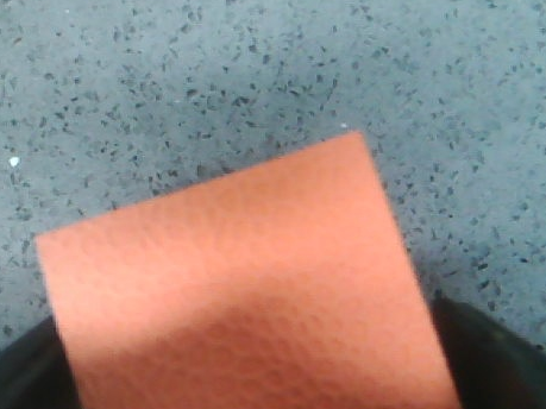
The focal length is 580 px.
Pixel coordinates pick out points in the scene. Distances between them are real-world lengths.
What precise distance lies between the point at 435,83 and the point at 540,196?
44 millimetres

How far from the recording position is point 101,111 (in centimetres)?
17.1

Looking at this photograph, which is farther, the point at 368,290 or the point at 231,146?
the point at 231,146

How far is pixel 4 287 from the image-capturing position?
0.524 feet

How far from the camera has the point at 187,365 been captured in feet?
0.299

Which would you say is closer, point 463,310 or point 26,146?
point 463,310

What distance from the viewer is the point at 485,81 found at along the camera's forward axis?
17.6 centimetres

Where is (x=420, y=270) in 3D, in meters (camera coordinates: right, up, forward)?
(0.041, -0.019, 0.165)

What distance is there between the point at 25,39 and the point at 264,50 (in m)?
0.071

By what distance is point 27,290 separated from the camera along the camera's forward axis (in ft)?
0.524

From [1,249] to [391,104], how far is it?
119 mm

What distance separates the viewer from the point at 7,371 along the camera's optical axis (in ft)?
0.278

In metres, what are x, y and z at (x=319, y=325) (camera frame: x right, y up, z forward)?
(0.007, -0.019, 0.094)

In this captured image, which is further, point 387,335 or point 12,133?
point 12,133

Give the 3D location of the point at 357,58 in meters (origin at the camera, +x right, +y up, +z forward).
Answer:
(0.025, 0.044, 0.177)

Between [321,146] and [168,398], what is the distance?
0.161 feet

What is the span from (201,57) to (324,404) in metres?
0.118

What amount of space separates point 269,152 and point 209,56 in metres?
0.035

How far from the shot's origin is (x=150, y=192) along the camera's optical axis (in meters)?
0.167

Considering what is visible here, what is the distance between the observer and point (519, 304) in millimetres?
163

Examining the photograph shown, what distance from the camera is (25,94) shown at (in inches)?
6.73
